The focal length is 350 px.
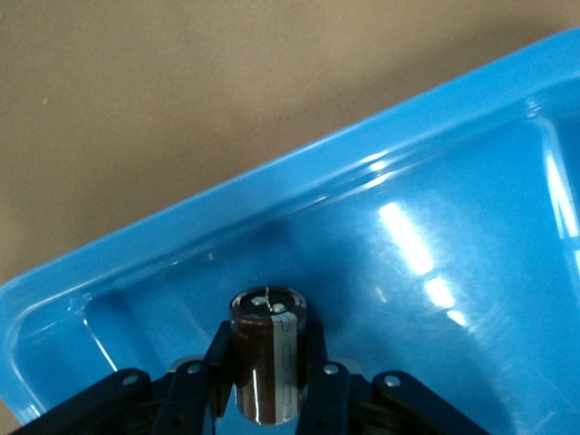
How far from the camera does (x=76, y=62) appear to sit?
133mm

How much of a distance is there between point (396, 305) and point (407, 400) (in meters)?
0.056

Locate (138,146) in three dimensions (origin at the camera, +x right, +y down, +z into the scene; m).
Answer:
(-0.062, -0.030, 0.140)

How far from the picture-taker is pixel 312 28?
0.128 meters

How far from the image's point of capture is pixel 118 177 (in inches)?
5.64

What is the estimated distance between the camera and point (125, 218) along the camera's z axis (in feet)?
0.484

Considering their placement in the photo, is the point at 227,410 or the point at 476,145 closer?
the point at 476,145

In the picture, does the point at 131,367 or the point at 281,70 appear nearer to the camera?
the point at 281,70

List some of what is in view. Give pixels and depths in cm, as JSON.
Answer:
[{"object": "dark brown capacitor", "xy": [269, 353], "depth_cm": 12.8}, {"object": "tray floor", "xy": [435, 236], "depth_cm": 14.5}]

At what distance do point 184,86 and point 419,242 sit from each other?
4.43 inches

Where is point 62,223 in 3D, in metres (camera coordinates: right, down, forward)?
(-0.099, 0.001, 0.149)

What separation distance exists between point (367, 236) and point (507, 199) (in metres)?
0.058

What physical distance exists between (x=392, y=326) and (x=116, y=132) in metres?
0.142

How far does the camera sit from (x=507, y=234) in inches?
5.70

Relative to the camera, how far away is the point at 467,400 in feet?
0.543

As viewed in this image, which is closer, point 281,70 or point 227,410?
point 281,70

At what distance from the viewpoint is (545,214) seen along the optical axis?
5.61 inches

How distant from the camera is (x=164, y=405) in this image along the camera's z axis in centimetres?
9.2
